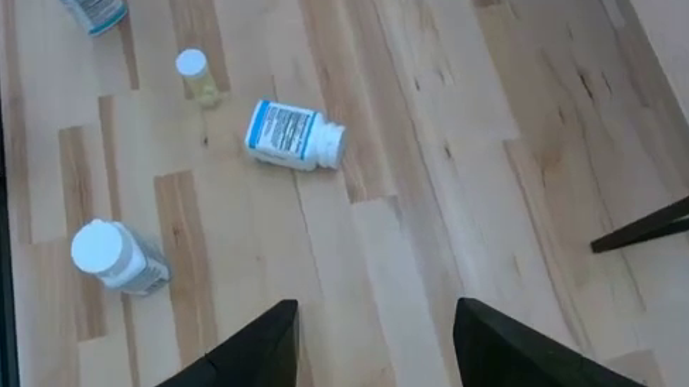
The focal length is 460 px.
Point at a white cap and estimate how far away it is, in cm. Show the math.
Position in the image: (96, 247)
Opposite edges: (78, 267), (118, 227)
Size in the image = √((118 - 78)² + (267 - 227)²) = 57 px
True size ≈ 4.1 cm
Depth = focal length × true size / size in the image = 460 × 4.1 / 57 = 33.1 cm
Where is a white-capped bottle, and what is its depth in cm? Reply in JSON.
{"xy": [99, 14], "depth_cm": 46.1}
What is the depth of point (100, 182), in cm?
44.0
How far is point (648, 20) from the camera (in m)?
0.30
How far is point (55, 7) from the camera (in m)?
0.49
